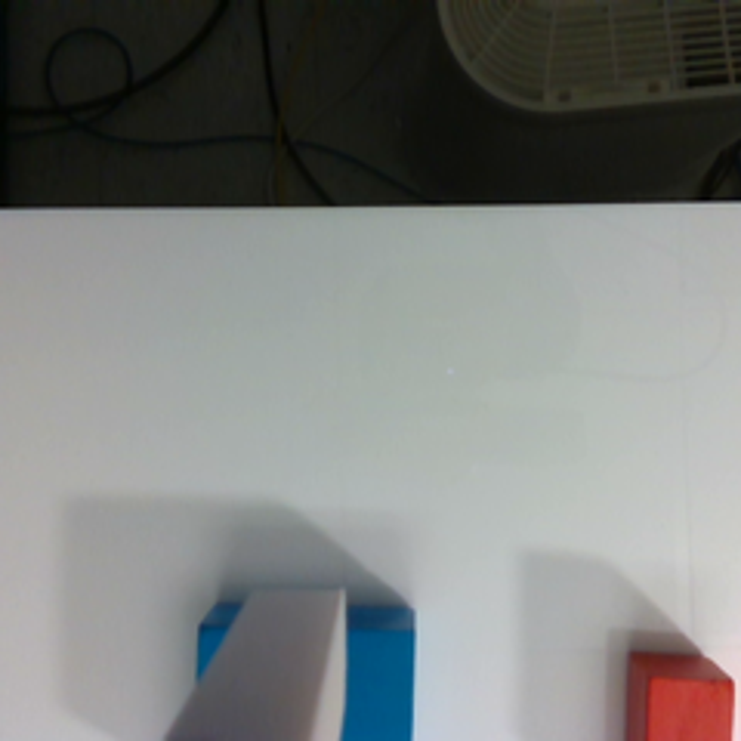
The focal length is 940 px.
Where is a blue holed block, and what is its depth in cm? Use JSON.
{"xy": [381, 631], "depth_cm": 30.4}
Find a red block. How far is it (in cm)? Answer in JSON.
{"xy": [683, 699], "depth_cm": 30.5}
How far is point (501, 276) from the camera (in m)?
0.331
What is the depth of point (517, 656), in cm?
33.4
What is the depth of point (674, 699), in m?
0.305
